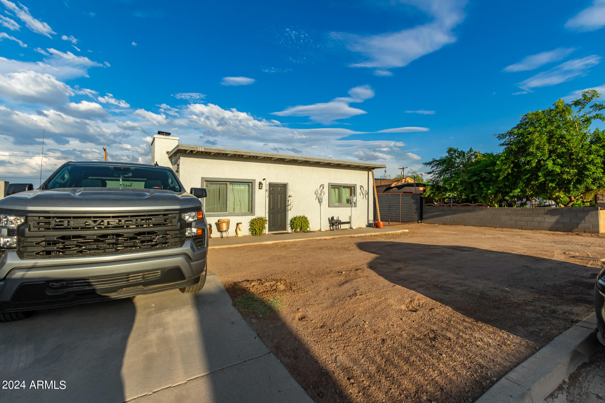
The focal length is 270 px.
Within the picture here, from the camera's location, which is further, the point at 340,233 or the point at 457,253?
the point at 340,233

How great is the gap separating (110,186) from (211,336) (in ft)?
8.33

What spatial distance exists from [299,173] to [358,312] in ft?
26.9

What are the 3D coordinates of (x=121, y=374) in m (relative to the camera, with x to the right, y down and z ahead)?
(-1.34, 1.29, 2.04)

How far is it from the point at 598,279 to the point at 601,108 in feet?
48.4

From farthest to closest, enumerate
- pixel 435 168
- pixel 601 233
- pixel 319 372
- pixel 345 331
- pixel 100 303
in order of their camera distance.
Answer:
pixel 435 168 > pixel 601 233 > pixel 100 303 > pixel 345 331 > pixel 319 372

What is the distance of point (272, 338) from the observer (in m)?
2.60

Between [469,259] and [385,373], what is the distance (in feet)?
16.7

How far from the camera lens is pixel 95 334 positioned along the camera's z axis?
2.59 meters

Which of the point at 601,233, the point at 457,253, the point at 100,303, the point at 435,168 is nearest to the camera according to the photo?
the point at 100,303

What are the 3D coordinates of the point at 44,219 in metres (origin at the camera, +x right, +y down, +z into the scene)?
(-2.20, 0.15, 2.34)

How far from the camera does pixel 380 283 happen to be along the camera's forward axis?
14.1 ft

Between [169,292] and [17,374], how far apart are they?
5.51ft

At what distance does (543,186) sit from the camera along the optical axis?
12.4 m

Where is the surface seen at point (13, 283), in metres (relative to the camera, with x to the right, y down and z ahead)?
(-2.30, 0.66, 2.19)

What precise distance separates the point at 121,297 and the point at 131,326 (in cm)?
43

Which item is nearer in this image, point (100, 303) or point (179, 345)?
point (179, 345)

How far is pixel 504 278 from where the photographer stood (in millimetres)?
4574

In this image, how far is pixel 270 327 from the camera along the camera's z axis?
2816 millimetres

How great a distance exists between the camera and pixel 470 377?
2.05 metres

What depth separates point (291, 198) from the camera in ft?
35.7

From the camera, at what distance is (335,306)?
3395 mm

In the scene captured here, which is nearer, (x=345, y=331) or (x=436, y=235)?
(x=345, y=331)
